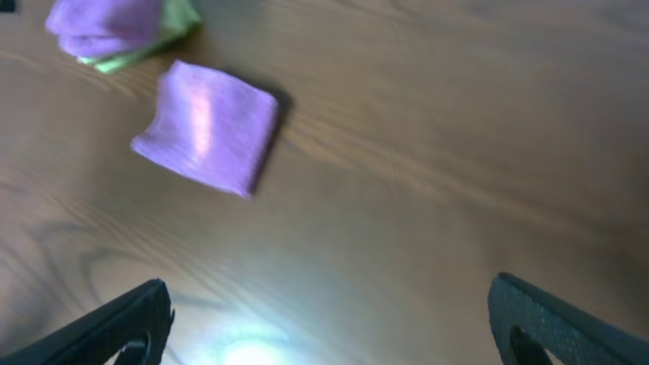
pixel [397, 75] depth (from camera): 38.7 cm
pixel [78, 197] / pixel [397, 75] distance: 43.5 cm
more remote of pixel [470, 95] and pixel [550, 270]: pixel [470, 95]
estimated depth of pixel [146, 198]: 40.2 cm
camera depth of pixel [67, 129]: 47.9 cm
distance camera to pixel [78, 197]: 42.8 cm
